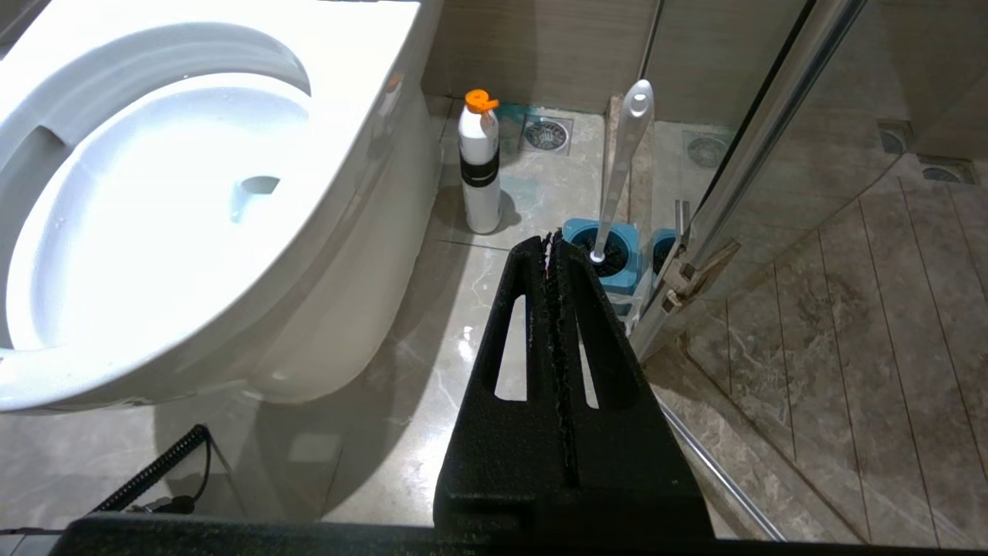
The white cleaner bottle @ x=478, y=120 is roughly 5.6cm across.
